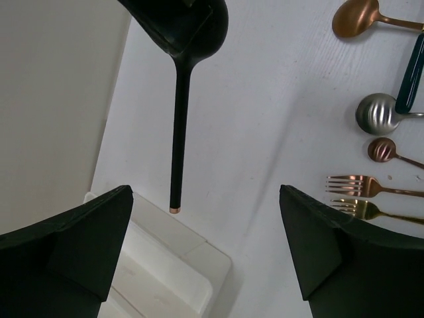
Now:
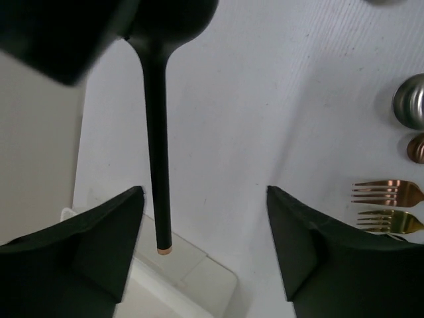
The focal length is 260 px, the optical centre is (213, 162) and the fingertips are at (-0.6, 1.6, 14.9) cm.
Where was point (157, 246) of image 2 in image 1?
[170, 205]
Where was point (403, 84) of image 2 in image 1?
[363, 100]
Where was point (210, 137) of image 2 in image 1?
[216, 139]
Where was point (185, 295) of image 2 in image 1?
[186, 265]
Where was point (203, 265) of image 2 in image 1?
[202, 248]
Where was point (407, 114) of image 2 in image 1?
[365, 122]
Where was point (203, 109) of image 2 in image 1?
[212, 116]
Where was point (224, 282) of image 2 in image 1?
[219, 263]
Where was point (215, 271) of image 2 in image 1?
[213, 253]
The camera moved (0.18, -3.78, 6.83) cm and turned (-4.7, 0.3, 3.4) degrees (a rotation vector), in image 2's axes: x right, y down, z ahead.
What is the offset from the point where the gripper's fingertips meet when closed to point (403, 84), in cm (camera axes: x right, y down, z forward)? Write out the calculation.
In image 1: (363, 100)
Lens distortion: small
Corrected for the turn = (363, 100) rotated by (4.7, -0.3, -3.4) degrees = (360, 68)
Shift in x = 360 - 403 = -43 px
Pixels from centre = 360 - 213 = 147 px
Depth = (focal length * move right - pixels from centre * move ahead) / shift = (260 * 0.18 - 147 * 6.83) / (-43) = (46.8 - 1004.01) / (-43) = -957.21 / (-43) = 22.3 cm
Right of the camera ≈ 16.5 cm
Down from the camera ≈ -6.8 cm
From the fingertips = (right, down, depth) - fingertips = (16.5, -6.8, 22.3) - (-0.6, 1.6, 14.9) = (17.1, -8.4, 7.4) cm
Between the fingers? no
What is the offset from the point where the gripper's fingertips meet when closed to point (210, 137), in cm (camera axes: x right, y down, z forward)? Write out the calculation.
In image 1: (216, 139)
Lens distortion: small
Corrected for the turn = (216, 139) rotated by (4.7, -0.3, -3.4) degrees = (213, 117)
Shift in y = 117 - 137 = -20 px
Pixels from centre = 117 - 162 = -45 px
Depth = (focal length * move down - pixels from centre * move ahead) / shift = (260 * (-3.78) - (-45) * 6.83) / (-20) = (-982.8 - (-307.35)) / (-20) = -675.45 / (-20) = 33.8 cm
Right of the camera = (x - centre x) * depth / focal length = (210 - 213) * 33.8 / 260 = -0.4 cm
Down from the camera = (y - centre y) * depth / focal length = (137 - 162) * 33.8 / 260 = -3.2 cm
From the fingertips = (right, down, depth) - fingertips = (-0.4, -3.2, 33.8) - (-0.6, 1.6, 14.9) = (0.2, -4.8, 18.9) cm
Between the fingers? no
